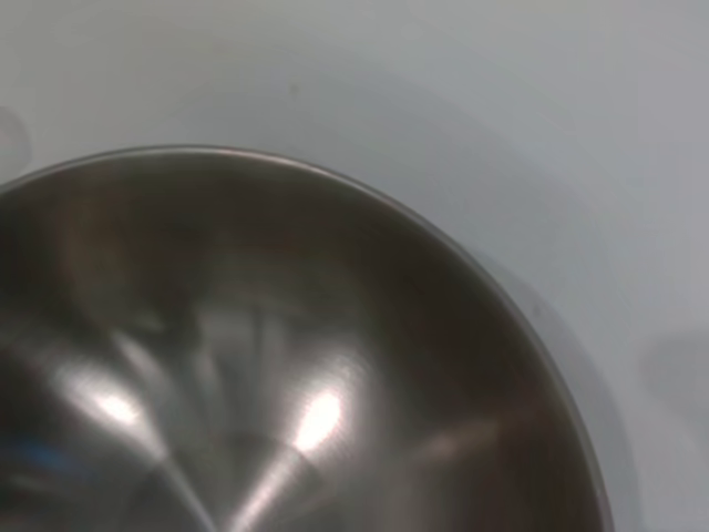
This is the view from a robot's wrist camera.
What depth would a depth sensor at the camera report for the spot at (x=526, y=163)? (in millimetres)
282 mm.
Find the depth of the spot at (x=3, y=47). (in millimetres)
317 mm.
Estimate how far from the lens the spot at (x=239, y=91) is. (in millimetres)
302 mm.
